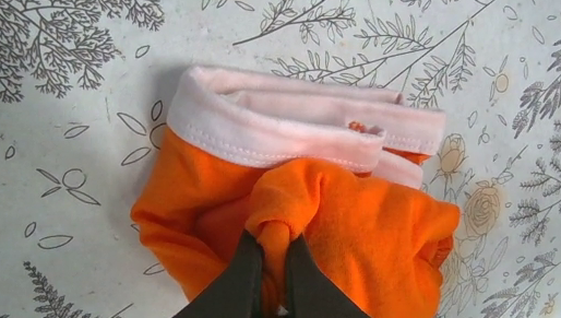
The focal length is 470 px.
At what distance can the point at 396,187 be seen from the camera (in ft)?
0.50

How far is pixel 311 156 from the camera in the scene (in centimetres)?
15.0

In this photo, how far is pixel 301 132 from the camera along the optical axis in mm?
149

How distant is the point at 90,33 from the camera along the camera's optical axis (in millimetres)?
145

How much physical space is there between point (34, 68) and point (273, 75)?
7.8cm

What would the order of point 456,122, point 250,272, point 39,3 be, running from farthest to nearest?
point 456,122
point 39,3
point 250,272

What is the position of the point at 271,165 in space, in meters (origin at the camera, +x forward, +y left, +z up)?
(0.146, 0.003, -0.002)

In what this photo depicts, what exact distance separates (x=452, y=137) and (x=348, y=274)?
115mm

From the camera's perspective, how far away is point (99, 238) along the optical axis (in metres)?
0.15

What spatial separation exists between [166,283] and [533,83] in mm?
207

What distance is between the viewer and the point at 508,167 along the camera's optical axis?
0.802 ft

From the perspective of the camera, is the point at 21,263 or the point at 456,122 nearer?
the point at 21,263

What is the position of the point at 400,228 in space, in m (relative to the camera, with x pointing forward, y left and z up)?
(0.146, -0.038, -0.022)

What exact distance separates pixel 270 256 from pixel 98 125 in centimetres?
7.3

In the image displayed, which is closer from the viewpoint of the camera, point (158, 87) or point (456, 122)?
point (158, 87)

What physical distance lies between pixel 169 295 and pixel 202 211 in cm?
4.3

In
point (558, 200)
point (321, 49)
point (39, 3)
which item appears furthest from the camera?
point (558, 200)

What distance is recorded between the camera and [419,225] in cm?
15.2

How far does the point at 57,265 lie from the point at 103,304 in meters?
0.02

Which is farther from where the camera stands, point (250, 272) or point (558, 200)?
point (558, 200)

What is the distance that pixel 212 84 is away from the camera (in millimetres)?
160

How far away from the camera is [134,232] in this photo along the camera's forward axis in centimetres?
15.9

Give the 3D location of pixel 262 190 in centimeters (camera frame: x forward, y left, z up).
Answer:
(13.5, 0.5, -0.9)
